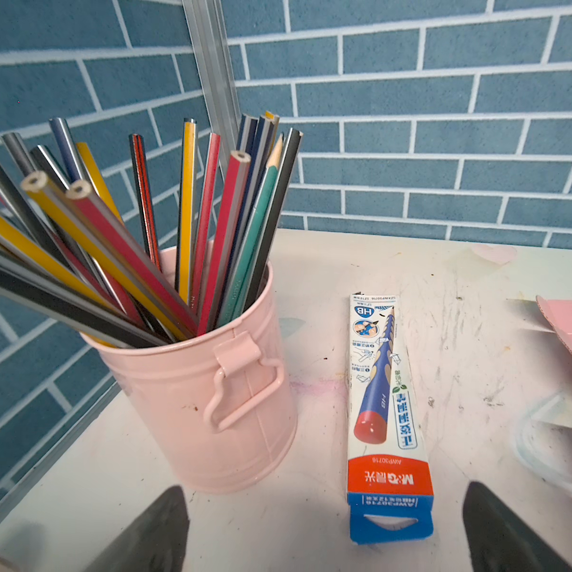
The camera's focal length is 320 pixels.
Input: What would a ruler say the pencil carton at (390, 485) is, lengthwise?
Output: close to 19.2 centimetres
